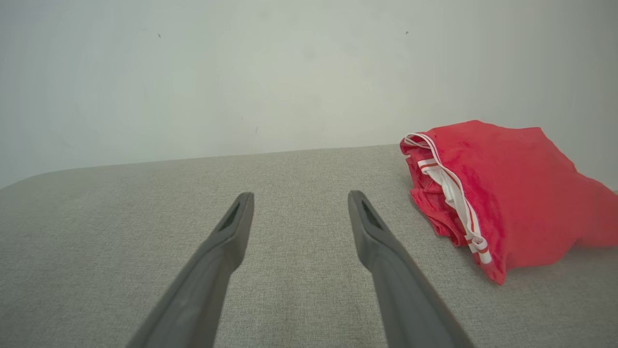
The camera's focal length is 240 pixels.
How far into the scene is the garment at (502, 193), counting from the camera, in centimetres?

22.7cm

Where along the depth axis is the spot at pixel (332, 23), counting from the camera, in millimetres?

530mm

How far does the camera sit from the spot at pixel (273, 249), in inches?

9.8in

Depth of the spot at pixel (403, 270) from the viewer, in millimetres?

71mm

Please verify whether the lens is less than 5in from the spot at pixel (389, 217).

nope

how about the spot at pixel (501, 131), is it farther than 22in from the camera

nope

